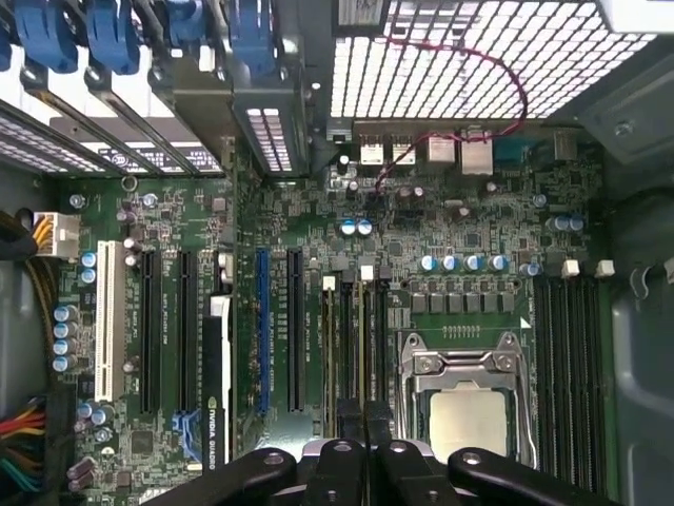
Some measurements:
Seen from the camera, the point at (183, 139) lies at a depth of 183 mm.
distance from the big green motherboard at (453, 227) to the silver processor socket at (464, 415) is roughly 107 mm
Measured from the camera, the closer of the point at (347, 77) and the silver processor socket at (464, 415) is the point at (347, 77).
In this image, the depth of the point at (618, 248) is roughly 241 mm.
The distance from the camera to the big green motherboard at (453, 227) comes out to 246 mm.
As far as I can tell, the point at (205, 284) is 239 mm from the camera.
